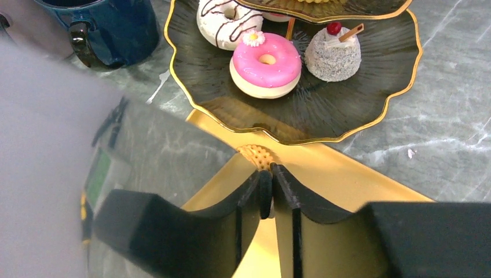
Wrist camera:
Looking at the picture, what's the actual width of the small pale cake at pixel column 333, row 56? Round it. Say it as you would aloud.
five centimetres
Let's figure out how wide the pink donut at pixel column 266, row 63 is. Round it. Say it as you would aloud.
six centimetres
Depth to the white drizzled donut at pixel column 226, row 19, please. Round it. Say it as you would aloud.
twenty-five centimetres
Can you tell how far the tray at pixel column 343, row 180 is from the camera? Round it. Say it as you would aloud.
twenty-three centimetres
